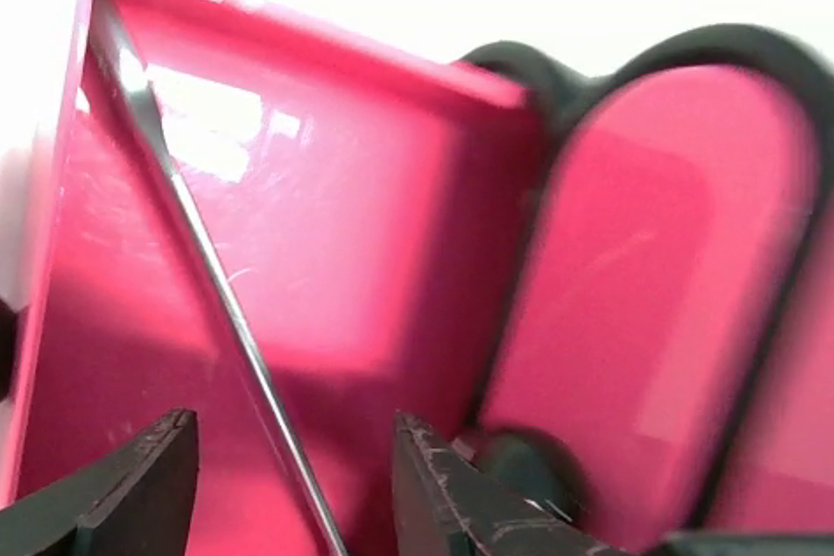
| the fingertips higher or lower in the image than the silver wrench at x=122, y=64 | lower |
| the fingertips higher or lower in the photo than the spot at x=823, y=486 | higher |
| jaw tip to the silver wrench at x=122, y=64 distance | 8.9 centimetres |
